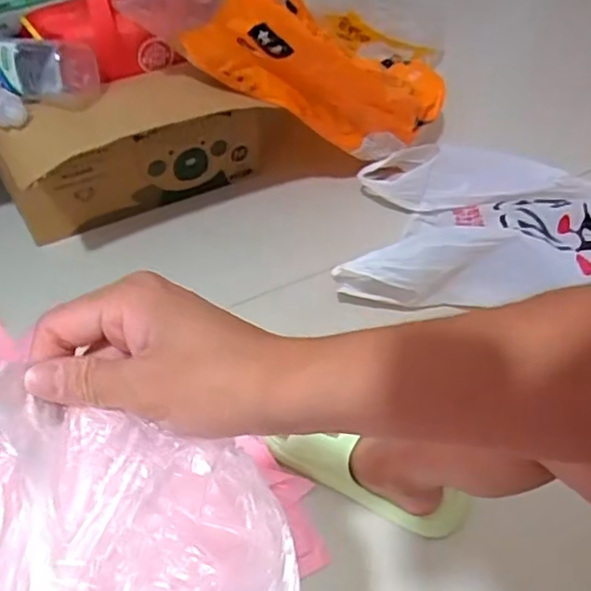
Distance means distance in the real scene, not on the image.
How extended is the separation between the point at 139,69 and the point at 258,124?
0.240m

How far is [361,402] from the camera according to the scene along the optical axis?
0.821ft

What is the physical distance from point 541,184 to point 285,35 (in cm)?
48.7

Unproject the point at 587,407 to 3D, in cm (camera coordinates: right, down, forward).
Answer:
(12.3, 4.7, 25.0)

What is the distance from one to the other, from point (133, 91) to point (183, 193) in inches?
9.51

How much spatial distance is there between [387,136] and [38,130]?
0.522 m

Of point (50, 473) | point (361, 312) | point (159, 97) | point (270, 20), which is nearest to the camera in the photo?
point (50, 473)

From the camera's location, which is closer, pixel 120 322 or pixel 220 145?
pixel 120 322

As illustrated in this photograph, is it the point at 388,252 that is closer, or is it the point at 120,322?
the point at 120,322

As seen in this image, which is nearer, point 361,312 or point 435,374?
point 435,374

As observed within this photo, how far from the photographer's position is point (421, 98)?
105.0 cm

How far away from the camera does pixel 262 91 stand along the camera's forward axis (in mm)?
859

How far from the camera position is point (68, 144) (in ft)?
2.605

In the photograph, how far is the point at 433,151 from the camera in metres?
1.085

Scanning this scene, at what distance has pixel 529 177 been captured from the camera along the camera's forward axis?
1016mm

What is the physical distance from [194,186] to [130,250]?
0.152 metres

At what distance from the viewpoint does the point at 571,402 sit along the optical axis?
0.251 metres

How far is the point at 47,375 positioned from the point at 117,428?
3.6 cm

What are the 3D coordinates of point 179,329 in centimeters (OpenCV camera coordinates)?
(-4.5, 1.4, 24.7)

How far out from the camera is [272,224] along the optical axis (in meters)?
1.085

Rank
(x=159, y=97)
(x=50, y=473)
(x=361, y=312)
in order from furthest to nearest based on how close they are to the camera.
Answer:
(x=361, y=312) > (x=159, y=97) > (x=50, y=473)

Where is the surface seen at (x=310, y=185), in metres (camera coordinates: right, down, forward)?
(0.029, -0.188, 1.093)

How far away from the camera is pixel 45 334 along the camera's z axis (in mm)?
262
